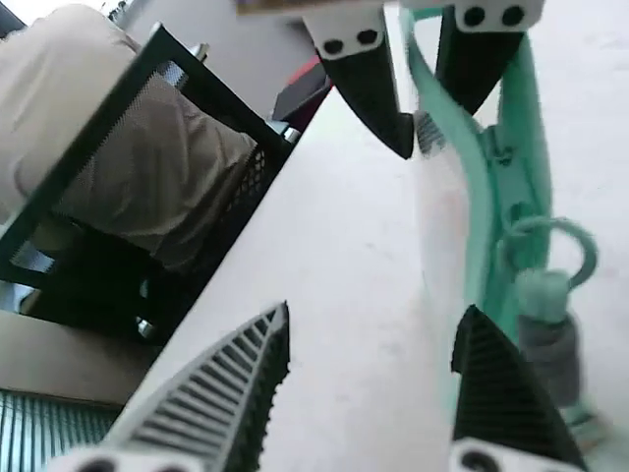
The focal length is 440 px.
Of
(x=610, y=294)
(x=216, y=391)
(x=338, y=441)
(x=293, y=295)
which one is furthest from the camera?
(x=293, y=295)

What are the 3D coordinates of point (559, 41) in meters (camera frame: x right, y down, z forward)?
(0.198, -0.159, 0.362)

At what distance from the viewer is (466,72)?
155 millimetres

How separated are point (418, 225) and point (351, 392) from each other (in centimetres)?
15.3

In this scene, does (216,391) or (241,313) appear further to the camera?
(241,313)

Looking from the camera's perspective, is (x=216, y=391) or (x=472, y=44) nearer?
(x=216, y=391)

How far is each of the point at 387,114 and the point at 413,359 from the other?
0.709ft

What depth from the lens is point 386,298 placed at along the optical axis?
0.383 metres

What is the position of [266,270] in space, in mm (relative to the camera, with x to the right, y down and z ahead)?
(-64, 43, 572)

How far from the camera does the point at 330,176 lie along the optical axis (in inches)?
21.82

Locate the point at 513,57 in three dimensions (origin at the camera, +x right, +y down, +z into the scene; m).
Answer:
(0.066, -0.060, 0.149)

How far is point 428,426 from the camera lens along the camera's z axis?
29.9 cm

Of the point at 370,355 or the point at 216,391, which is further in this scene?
the point at 370,355

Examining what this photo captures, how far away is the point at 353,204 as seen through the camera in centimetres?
48.6

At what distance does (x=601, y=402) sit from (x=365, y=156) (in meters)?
0.346

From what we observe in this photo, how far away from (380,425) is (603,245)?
19.3 cm

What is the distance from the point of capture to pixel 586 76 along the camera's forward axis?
0.325 m

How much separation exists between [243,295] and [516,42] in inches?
19.58

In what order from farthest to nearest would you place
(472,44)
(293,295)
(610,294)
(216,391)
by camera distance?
1. (293,295)
2. (610,294)
3. (472,44)
4. (216,391)

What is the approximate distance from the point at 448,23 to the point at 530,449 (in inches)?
4.82

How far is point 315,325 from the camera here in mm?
442

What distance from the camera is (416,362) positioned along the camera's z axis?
0.329 meters

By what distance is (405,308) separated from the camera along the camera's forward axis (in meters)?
0.361
